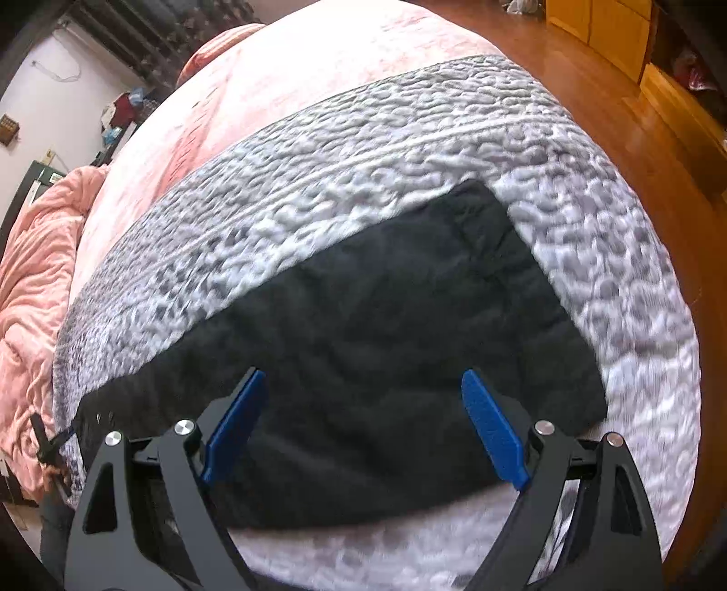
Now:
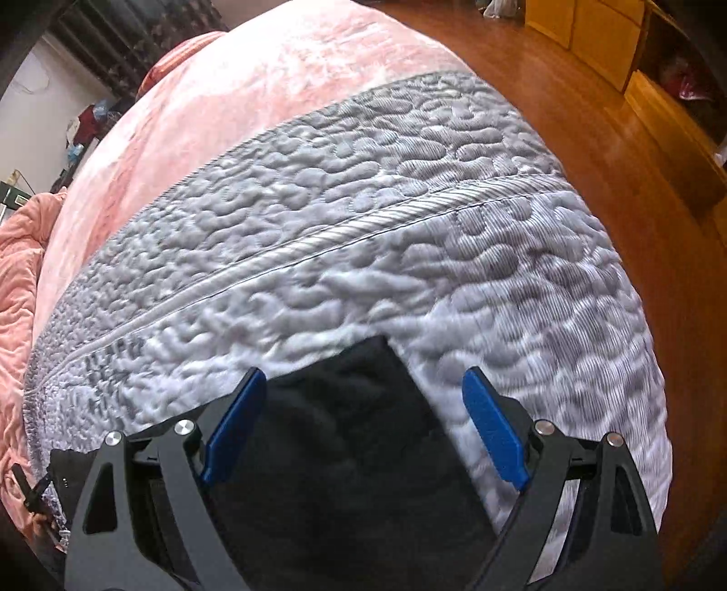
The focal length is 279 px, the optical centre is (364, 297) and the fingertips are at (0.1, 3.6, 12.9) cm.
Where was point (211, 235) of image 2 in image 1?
[326, 145]
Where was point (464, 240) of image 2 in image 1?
[514, 142]
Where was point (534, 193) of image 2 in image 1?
[553, 123]
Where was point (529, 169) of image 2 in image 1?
[549, 112]
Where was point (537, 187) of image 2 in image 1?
[555, 121]
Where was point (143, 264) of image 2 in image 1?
[247, 174]
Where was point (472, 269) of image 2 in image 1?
[521, 156]
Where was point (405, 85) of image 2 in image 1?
[461, 62]
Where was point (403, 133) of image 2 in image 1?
[465, 90]
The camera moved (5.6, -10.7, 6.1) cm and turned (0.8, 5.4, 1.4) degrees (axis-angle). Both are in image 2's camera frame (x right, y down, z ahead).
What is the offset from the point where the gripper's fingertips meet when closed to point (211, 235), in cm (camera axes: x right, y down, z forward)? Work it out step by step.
Same point in image 1: (326, 145)
Lens distortion: too large to triangulate
Estimated depth ≈ 20.0 cm
Right of the camera ≈ -12.5 cm
Down from the camera ≈ -5.1 cm
Offset = (right, down, depth) - fingertips = (-12.5, -5.1, 20.0) - (0.1, 3.6, 12.9) = (-12.6, -8.7, 7.1) cm
Between the fingers? no
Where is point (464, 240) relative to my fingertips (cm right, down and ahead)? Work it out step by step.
Same point in image 1: (514, 142)
Lens distortion: too large to triangulate
Estimated depth ≈ 15.0 cm
Right of the camera ≈ 5.7 cm
Down from the camera ≈ -3.3 cm
Offset = (right, down, depth) - fingertips = (5.7, -3.3, 15.0) - (0.1, 3.6, 12.9) = (5.6, -6.9, 2.1) cm
Between the fingers? no
